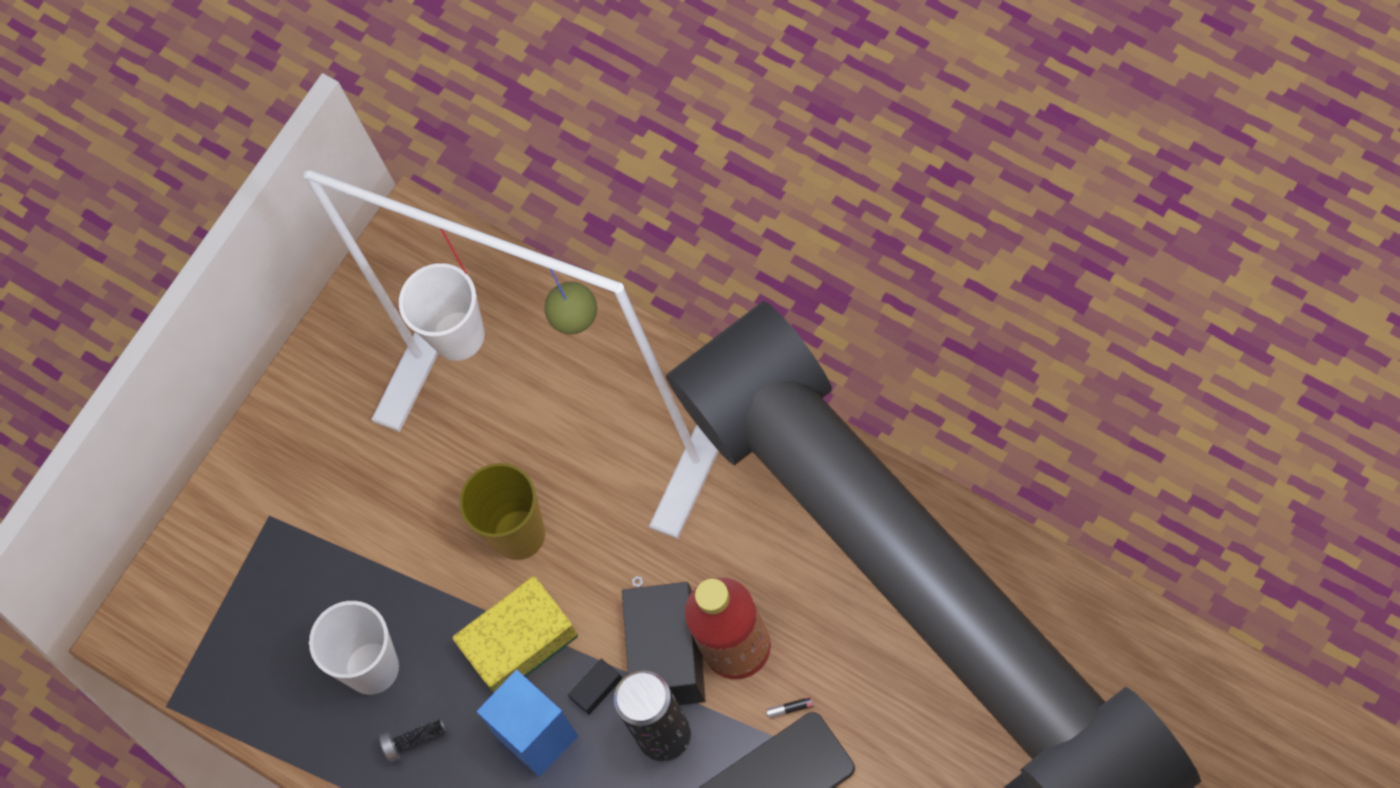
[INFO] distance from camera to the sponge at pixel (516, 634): 354 centimeters.
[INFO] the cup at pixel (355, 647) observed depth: 360 centimeters.
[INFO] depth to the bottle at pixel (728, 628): 342 centimeters.
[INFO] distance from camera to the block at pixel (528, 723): 346 centimeters.
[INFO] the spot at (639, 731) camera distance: 342 centimeters.
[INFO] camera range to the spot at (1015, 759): 346 centimeters.
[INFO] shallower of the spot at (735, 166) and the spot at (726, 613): The spot at (726, 613).
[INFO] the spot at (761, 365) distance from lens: 315 centimeters.
